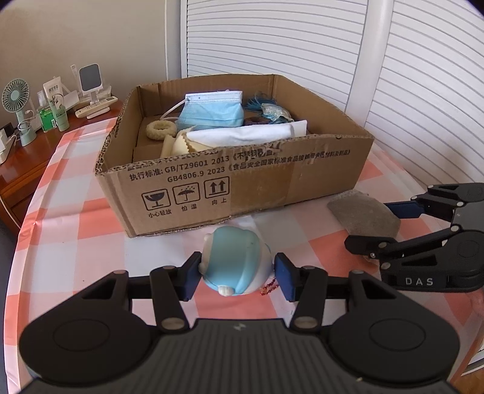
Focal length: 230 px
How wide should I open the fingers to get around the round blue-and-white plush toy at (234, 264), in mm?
Best guess: 44 mm.
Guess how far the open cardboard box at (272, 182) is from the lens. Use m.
Its depth is about 0.192 m.
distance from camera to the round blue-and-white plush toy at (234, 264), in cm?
About 12.6 cm.
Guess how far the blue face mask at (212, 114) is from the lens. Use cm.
Maybe 27.9 cm.
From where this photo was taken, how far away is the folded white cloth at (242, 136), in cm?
Roughly 18.0 cm from the viewpoint.
